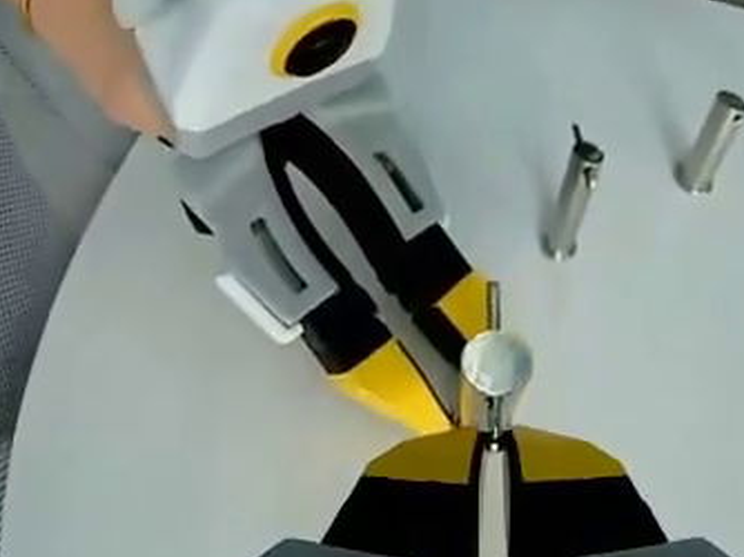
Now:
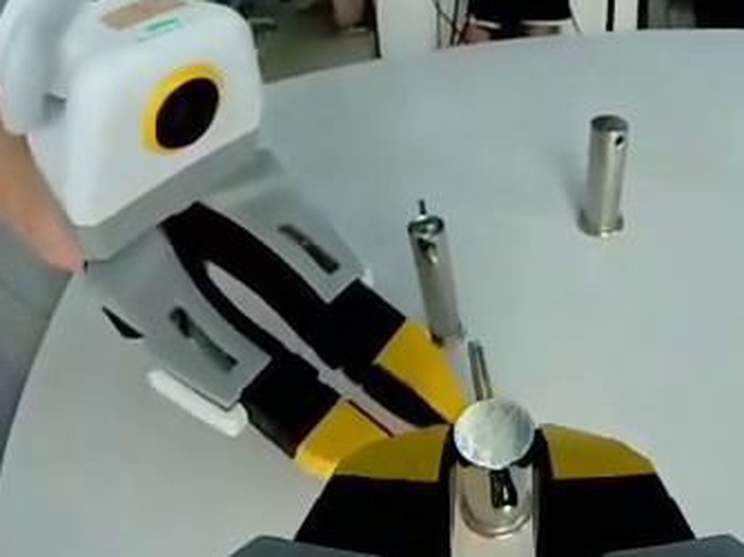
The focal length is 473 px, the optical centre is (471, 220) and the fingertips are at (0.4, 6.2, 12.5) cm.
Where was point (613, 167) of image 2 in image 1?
[723, 138]
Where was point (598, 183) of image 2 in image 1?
[704, 148]
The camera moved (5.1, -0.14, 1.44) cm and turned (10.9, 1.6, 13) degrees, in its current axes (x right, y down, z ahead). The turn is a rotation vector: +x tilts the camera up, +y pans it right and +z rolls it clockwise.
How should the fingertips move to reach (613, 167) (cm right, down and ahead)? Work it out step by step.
In image 1: (723, 138)
Lens distortion: too large to triangulate
Estimated depth ≈ 22.9 cm
Right of the camera ≈ 7.2 cm
Down from the camera ≈ -2.6 cm
Offset = (right, down, depth) - fingertips = (7.2, -2.6, 22.9) - (0.4, 6.2, 12.5) = (6.8, -8.8, 10.4) cm
Between the fingers? no
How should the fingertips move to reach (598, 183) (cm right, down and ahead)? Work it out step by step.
In image 1: (704, 148)
Lens distortion: too large to triangulate
Estimated depth ≈ 23.8 cm
Right of the camera ≈ 6.6 cm
Down from the camera ≈ -1.9 cm
Offset = (right, down, depth) - fingertips = (6.6, -1.9, 23.8) - (0.4, 6.2, 12.5) = (6.2, -8.1, 11.3) cm
Between the fingers? no
